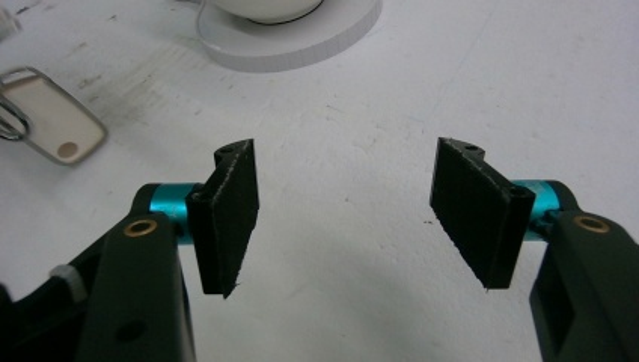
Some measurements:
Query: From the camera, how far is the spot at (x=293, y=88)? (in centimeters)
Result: 24.0 centimeters.
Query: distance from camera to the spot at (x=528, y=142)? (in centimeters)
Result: 17.9 centimeters.
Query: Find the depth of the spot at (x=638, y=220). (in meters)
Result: 0.146 meters.
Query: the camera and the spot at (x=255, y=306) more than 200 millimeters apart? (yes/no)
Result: No.
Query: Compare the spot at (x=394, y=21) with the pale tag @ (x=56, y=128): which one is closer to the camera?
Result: The pale tag @ (x=56, y=128).
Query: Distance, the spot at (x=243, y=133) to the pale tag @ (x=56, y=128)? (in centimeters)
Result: 12.8 centimeters.
